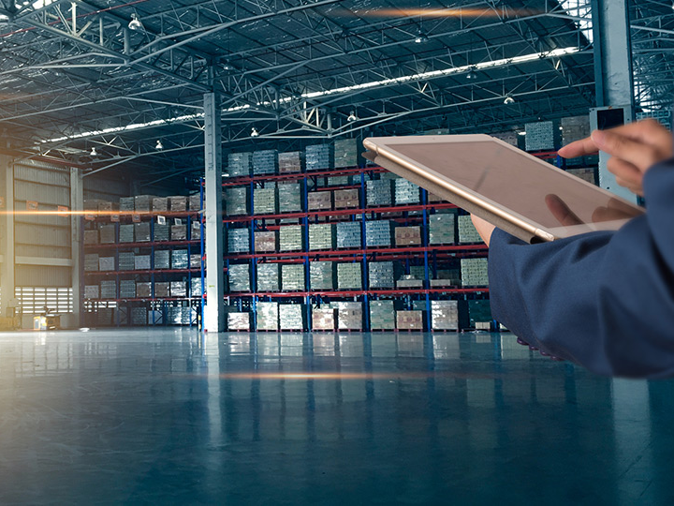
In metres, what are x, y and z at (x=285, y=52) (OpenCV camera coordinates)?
(-1.55, -6.09, 21.07)

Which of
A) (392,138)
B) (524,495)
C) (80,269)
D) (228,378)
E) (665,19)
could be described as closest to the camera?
(392,138)

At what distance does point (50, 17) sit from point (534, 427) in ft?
54.5

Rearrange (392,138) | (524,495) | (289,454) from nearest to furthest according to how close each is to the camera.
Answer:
(392,138), (524,495), (289,454)

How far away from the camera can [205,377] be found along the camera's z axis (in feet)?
25.6

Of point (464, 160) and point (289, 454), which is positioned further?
point (289, 454)

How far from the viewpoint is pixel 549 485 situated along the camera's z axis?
10.4 ft

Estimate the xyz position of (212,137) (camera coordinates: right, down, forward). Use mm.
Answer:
(-3654, -3405, 20368)

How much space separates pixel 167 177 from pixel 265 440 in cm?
3281

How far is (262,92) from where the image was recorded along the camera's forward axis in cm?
2322

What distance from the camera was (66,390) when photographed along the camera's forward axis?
22.4 ft

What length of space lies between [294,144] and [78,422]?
90.5 ft

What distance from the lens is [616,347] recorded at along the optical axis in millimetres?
625

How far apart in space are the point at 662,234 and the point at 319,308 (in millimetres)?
20156

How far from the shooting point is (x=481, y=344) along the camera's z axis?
13.1 m

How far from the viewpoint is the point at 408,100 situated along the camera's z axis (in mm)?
26487

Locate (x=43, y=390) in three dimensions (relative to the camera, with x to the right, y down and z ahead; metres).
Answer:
(-2.92, 1.37, 6.83)

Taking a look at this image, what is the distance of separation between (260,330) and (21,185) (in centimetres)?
1499

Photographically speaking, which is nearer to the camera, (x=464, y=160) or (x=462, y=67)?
(x=464, y=160)

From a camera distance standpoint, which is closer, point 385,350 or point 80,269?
point 385,350

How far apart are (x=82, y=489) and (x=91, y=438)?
1.27 m

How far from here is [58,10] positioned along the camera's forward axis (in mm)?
16216

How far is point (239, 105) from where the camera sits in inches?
948
